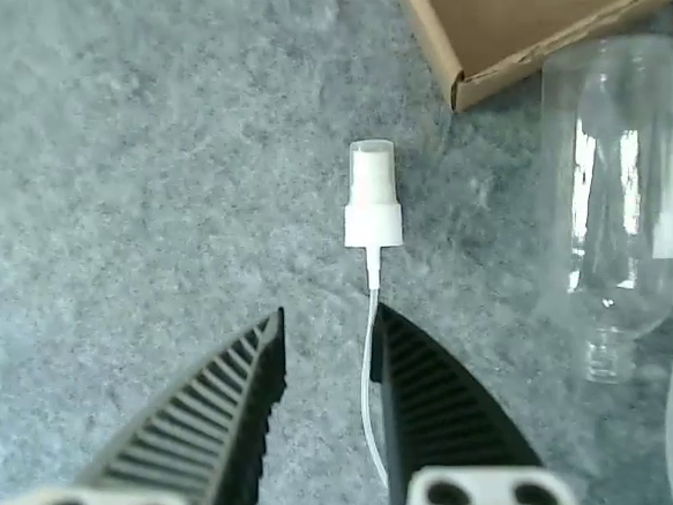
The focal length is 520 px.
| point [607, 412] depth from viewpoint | 198 mm |
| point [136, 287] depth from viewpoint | 240 mm |
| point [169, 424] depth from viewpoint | 92 mm |
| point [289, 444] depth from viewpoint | 224 mm |
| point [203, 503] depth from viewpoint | 76 mm |
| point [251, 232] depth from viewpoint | 229 mm |
